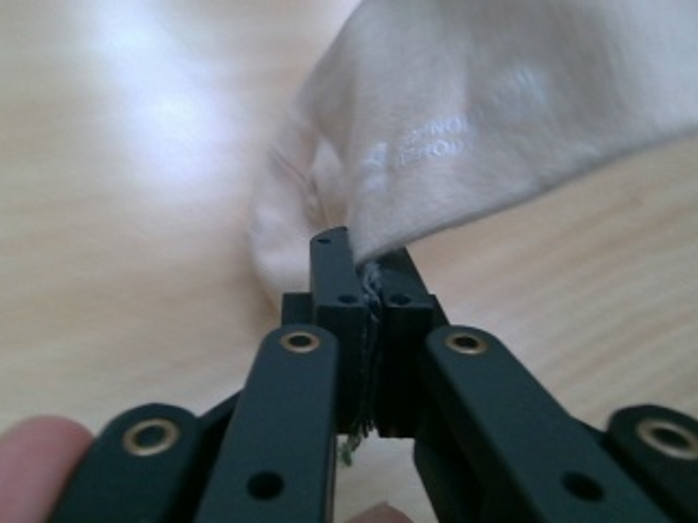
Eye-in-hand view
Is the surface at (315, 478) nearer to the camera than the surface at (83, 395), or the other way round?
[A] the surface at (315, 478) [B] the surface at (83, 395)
A
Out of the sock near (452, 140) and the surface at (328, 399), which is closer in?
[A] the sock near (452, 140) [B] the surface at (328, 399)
B
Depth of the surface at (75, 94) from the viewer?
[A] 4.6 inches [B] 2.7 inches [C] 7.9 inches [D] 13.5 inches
C
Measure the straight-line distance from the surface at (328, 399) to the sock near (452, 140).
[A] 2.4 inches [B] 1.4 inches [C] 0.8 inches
A
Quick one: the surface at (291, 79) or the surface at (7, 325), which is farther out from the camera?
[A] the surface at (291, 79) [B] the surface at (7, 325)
A
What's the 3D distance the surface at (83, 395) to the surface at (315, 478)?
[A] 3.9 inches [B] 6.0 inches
A
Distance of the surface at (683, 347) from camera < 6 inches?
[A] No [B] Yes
A
